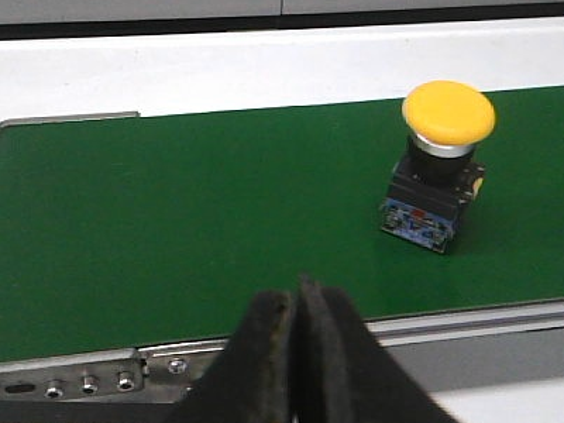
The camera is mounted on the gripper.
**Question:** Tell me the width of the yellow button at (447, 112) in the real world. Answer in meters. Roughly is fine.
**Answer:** 0.04 m

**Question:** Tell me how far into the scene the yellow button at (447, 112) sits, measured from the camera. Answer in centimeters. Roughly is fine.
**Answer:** 29 cm

